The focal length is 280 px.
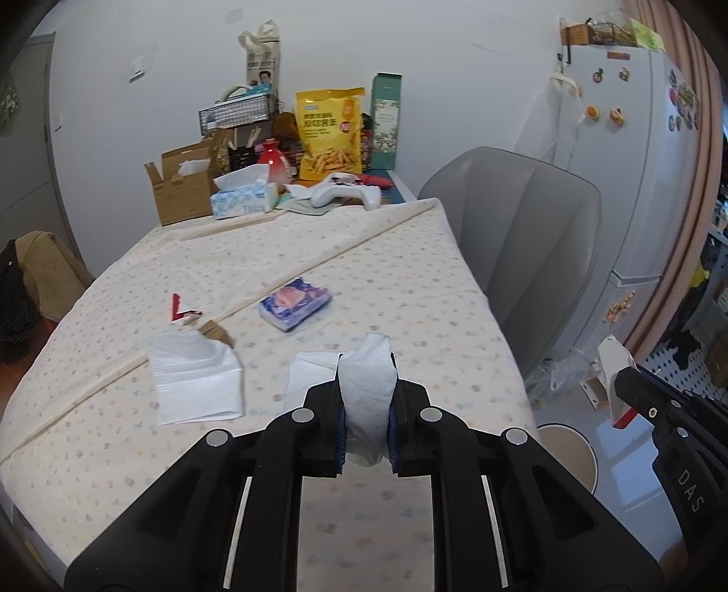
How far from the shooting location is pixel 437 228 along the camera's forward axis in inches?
20.29

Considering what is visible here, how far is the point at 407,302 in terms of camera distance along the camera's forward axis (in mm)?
335

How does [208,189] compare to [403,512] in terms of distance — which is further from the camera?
[208,189]

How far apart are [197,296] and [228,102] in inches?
29.13

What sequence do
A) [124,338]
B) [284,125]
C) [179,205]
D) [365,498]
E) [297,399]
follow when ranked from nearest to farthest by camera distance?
[297,399] < [365,498] < [124,338] < [179,205] < [284,125]

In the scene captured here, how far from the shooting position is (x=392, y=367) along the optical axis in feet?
0.295

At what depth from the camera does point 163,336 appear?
8.31 inches

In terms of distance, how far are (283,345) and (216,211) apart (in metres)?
0.425

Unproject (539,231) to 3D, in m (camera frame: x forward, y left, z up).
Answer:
(0.505, -0.377, 0.129)

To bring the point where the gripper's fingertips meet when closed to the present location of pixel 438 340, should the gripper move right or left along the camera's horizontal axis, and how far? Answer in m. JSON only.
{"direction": "right", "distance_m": 0.079}

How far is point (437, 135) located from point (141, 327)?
1066 millimetres

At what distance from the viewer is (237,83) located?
737 mm

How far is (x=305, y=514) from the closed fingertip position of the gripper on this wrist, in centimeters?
12.8

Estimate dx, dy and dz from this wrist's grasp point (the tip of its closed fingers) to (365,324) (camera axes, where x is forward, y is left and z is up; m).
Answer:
(0.174, -0.002, -0.002)

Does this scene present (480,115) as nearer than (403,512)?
No

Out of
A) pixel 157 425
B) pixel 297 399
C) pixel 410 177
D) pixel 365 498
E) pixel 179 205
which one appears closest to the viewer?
pixel 297 399

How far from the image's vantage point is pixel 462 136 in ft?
3.015

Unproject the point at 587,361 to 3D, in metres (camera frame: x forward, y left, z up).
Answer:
(0.789, -0.852, -0.266)

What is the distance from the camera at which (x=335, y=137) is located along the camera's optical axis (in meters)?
0.720

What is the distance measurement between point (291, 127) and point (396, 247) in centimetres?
68.8

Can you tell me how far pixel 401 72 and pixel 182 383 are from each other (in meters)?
1.074

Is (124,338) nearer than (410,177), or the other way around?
(124,338)

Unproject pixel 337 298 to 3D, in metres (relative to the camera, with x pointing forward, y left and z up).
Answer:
(0.341, 0.032, -0.008)

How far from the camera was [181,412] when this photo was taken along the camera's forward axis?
0.657 ft

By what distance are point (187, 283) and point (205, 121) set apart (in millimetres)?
704

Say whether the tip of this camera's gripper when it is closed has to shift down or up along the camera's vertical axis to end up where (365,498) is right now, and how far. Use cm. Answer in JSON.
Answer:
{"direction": "down", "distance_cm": 11.1}

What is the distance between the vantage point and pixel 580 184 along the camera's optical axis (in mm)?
423
